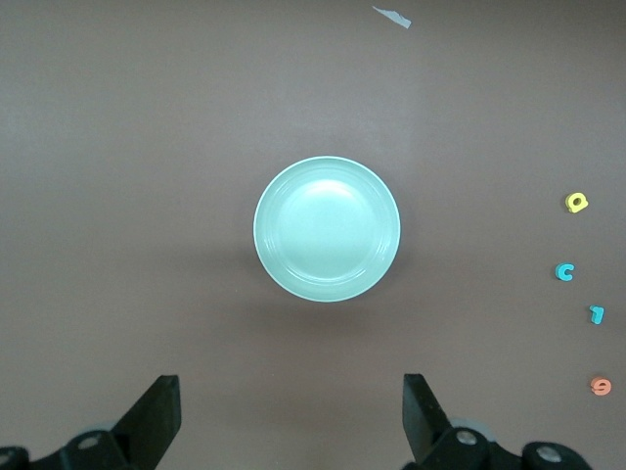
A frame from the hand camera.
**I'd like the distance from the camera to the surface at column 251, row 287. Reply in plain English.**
About 54.9 centimeters from the camera.

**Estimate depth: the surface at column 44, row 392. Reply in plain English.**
Estimated at 57.4 centimeters.

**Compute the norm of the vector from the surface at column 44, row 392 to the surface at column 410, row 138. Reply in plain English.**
approx 66.1 centimeters

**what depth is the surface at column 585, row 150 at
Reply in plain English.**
About 51.8 centimeters from the camera.

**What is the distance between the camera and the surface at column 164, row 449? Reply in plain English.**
Depth: 13.4 centimeters.

